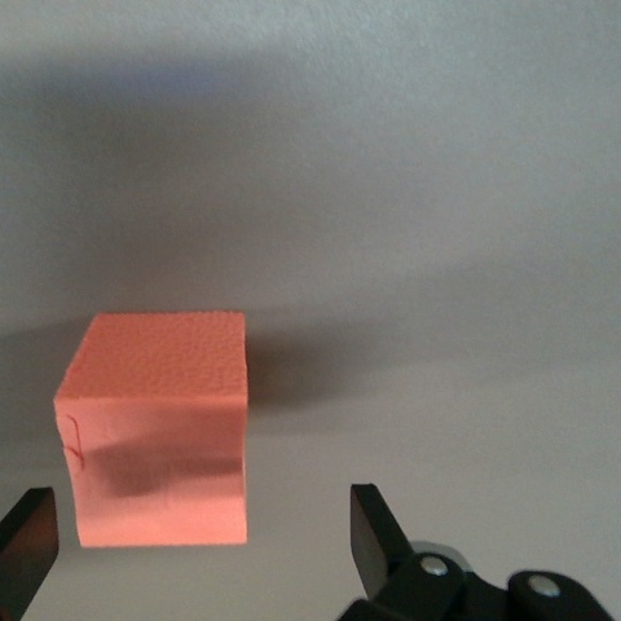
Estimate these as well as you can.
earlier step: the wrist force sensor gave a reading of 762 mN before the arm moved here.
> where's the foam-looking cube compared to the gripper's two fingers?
it's sitting just ahead of the fingers, nearer to the left one than the right one.
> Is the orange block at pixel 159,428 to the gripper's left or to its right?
Pretty sure it's left.
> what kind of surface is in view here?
it's a plain, smooth grey surface with some soft shadows across it.
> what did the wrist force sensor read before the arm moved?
it read 762 mN.
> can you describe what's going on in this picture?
a single orange-pink block with a textured top rests on a plain grey surface, with soft shadows around it. the black fingers of a gripper poke in from the bottom corners, and nothing is being held between them.
